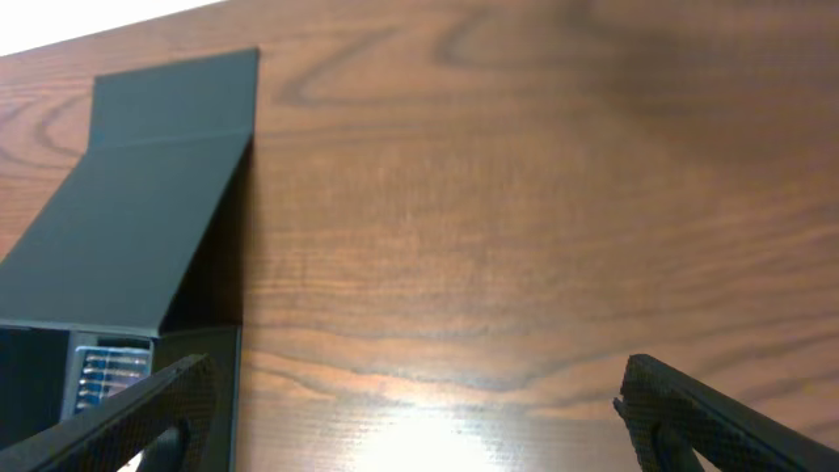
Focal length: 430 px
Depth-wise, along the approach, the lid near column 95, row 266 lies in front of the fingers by 208 millimetres.
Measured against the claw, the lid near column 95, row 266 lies left.
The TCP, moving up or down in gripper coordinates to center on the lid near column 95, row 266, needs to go 85 millimetres down.
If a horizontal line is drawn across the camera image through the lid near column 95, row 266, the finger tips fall below it.
